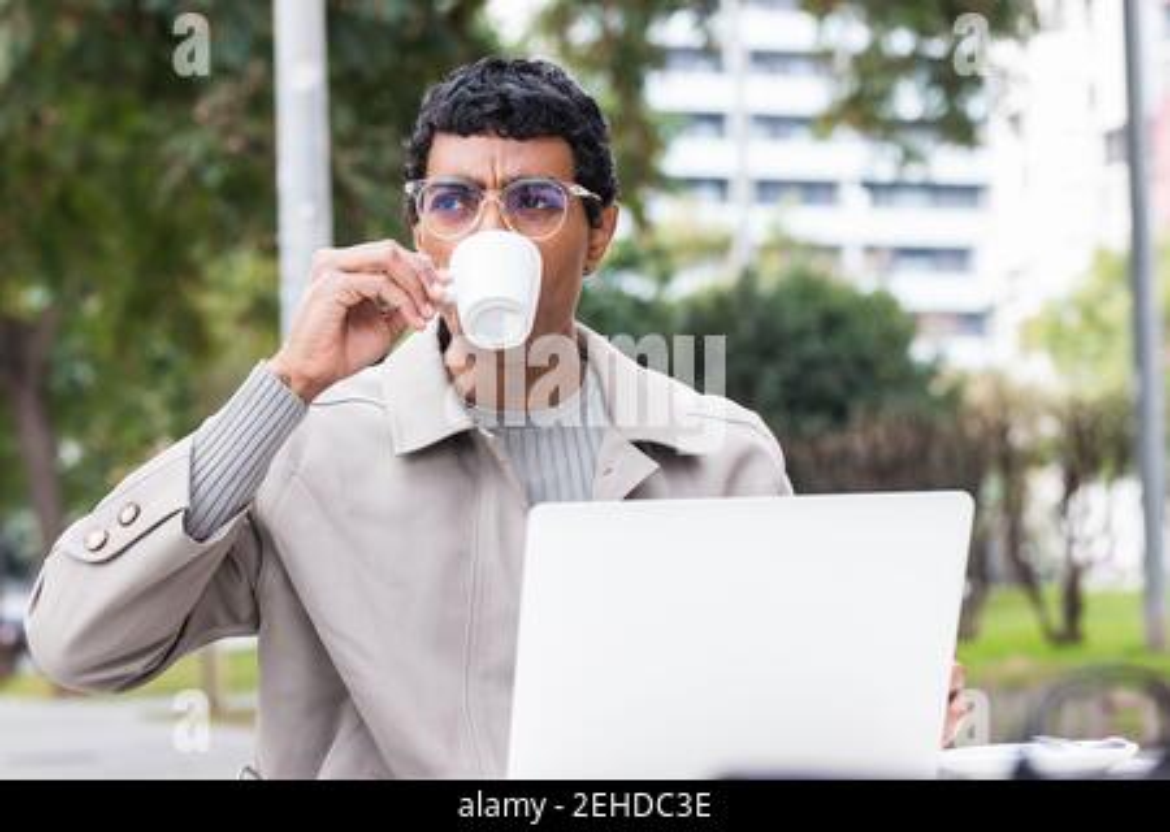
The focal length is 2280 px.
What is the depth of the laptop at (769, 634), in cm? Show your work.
Edge pixels: (518, 637), (957, 631)
Real span ≈ 32.0 cm
Span in the image = √((957 − 518)² + (637 − 631)²) = 439 px
Distance from the camera = focal length × real span / span in the image = 2280 × 32.0 / 439 = 166.2 cm
